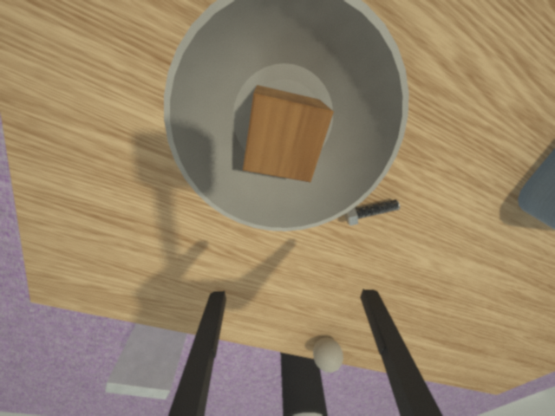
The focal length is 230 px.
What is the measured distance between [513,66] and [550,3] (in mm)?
31

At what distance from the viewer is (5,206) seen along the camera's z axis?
1.205 meters

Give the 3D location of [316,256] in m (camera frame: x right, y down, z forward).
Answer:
(0.040, 0.050, 0.237)

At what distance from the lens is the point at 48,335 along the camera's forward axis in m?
1.880

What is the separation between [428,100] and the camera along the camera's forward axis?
0.158 m

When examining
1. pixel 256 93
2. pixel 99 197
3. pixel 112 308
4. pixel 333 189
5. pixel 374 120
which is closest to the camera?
pixel 256 93

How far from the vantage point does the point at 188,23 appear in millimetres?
131

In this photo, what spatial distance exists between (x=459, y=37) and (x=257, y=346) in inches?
15.17

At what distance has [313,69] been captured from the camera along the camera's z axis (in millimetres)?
140

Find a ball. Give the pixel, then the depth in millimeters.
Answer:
[328,354], 295 millimeters

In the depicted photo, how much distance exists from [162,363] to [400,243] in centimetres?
179.1

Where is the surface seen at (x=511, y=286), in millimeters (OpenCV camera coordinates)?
(279, 94, 276)

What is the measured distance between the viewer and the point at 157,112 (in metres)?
0.156

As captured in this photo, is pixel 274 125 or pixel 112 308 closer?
pixel 274 125

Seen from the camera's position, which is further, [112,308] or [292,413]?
[292,413]

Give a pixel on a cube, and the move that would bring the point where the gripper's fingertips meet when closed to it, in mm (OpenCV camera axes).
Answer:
(285, 133), offset (-5, -87, -6)

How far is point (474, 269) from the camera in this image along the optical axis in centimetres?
25.7

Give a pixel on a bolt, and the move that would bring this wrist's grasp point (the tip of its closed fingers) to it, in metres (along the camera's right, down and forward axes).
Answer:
[371,211], offset (0.070, -0.045, 0.066)

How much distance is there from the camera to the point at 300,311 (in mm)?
290

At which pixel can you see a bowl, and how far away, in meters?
[297, 61], 0.138 meters

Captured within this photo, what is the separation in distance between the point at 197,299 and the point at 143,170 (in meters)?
0.164
